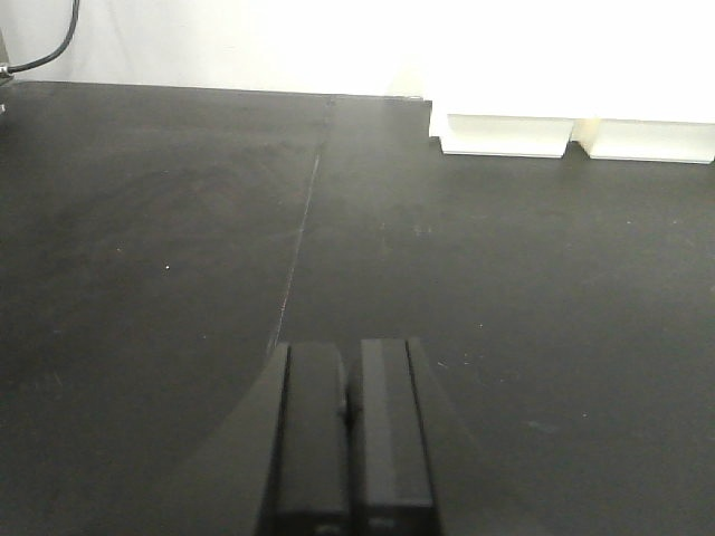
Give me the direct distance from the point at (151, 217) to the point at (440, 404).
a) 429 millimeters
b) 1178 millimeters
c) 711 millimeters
a)

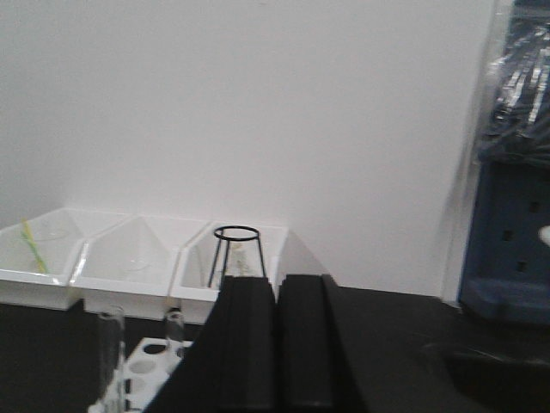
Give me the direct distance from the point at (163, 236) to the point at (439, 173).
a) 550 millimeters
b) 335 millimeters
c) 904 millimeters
a)

